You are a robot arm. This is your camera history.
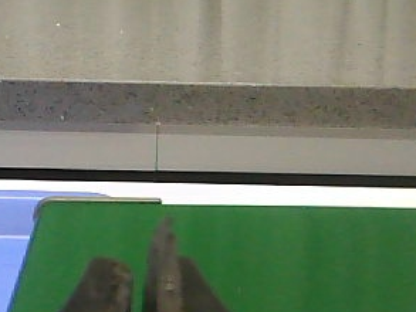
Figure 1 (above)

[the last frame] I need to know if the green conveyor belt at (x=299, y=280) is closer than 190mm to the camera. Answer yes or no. no
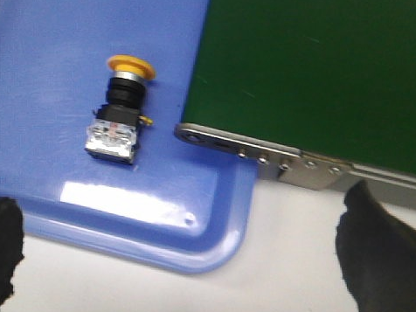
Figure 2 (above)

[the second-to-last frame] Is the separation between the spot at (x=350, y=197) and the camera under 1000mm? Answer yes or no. yes
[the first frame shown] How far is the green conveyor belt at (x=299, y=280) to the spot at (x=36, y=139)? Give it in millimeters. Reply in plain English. approx 320mm
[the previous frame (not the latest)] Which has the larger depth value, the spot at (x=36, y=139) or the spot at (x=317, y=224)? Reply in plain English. The spot at (x=36, y=139), it's more distant.
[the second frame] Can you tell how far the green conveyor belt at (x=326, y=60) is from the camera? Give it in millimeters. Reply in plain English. Somewhere near 292mm.
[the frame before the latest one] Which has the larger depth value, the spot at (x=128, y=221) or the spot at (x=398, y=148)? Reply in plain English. That would be the spot at (x=398, y=148).
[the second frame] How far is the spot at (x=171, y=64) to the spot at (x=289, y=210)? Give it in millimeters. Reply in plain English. Roughly 151mm in a straight line.
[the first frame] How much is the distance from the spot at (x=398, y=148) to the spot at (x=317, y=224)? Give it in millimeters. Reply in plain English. It comes to 237mm.
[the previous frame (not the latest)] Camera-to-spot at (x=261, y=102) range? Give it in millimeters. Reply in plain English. Looks like 607mm.
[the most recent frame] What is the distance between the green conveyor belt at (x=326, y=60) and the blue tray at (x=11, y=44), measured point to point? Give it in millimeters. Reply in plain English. Close to 252mm.
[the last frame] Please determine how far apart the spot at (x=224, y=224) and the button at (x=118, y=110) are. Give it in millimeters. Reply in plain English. It's about 111mm.
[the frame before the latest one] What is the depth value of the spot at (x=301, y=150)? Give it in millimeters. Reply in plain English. I'd estimate 630mm.
